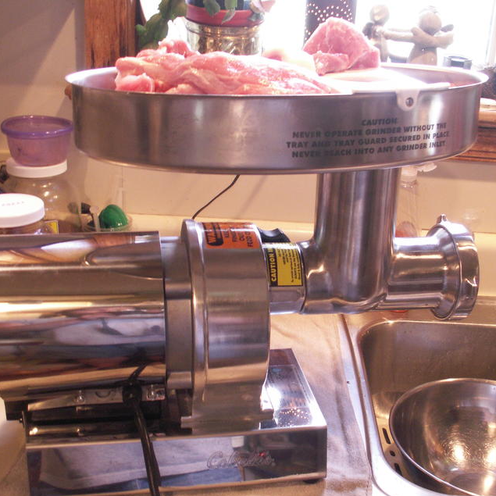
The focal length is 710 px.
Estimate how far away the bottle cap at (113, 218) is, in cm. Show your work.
Edge pixels: (98, 218), (128, 218)
True size ≈ 4.2 cm
Size in pixels = 128 − 98 = 30 px
Distance = focal length × true size / size in pixels = 710 × 4.2 / 30 = 99.4 cm
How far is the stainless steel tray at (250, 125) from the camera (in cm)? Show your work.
Edge pixels: (73, 119), (477, 119)
True size ≈ 36.7 cm
Size in pixels = 477 − 73 = 404 px
Distance = focal length × true size / size in pixels = 710 × 36.7 / 404 = 64.5 cm
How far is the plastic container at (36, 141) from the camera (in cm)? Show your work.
Edge pixels: (0, 129), (72, 129)
True size ≈ 10.5 cm
Size in pixels = 72 − 0 = 72 px
Distance = focal length × true size / size in pixels = 710 × 10.5 / 72 = 103.5 cm
